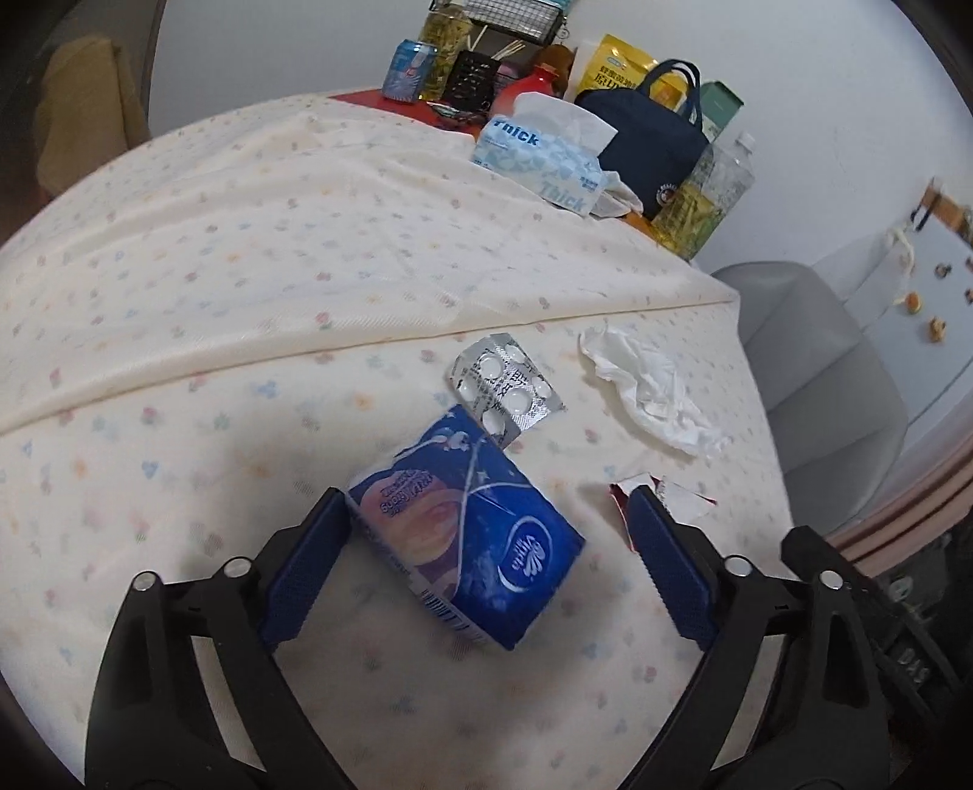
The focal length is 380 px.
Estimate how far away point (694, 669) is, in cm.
12.2
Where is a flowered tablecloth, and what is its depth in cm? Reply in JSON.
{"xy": [256, 292], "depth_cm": 14.8}
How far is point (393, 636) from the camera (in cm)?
9.7
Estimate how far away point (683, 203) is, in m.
0.442
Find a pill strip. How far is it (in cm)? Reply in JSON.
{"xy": [505, 383], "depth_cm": 14.8}
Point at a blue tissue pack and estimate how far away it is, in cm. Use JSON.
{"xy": [469, 529], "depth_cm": 10.7}
